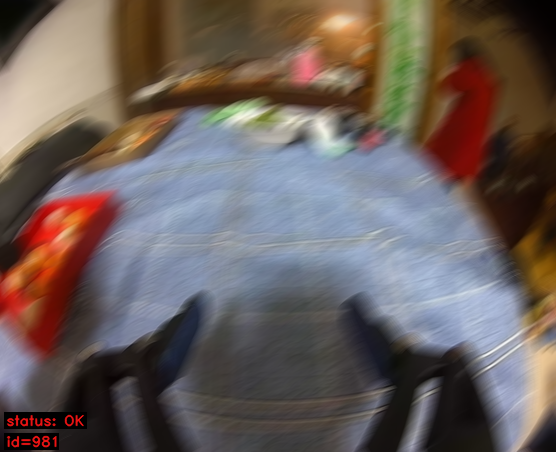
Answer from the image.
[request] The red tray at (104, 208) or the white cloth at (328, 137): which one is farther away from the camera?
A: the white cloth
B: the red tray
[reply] A
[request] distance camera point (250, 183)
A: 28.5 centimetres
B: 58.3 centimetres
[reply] A
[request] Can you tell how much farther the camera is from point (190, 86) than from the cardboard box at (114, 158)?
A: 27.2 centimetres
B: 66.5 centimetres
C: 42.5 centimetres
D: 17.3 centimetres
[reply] C
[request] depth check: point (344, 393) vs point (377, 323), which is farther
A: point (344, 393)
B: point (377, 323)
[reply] A
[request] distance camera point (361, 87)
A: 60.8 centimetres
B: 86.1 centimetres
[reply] A
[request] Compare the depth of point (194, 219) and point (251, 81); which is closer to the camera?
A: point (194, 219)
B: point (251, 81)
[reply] A
